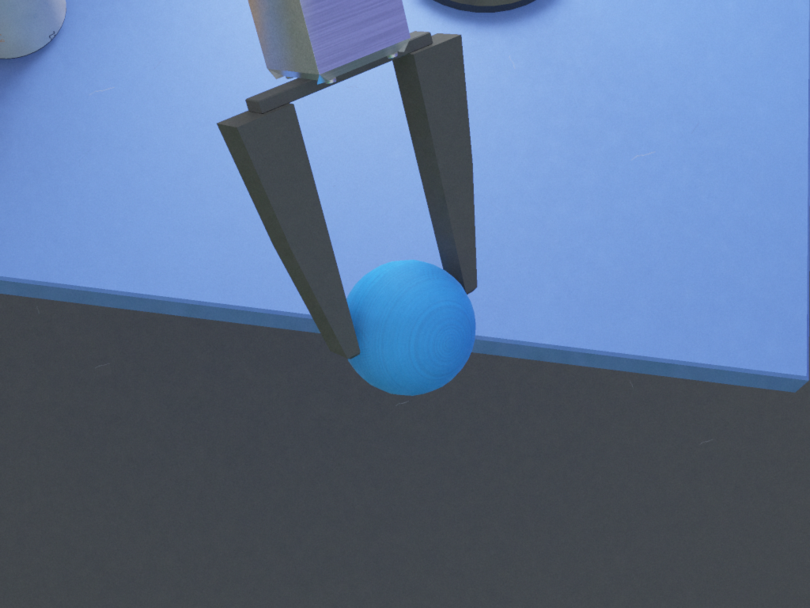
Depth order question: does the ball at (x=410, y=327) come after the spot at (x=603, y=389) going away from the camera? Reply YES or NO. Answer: NO
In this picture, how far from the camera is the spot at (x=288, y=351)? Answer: 1427 mm
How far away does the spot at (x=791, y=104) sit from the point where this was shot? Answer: 797 mm
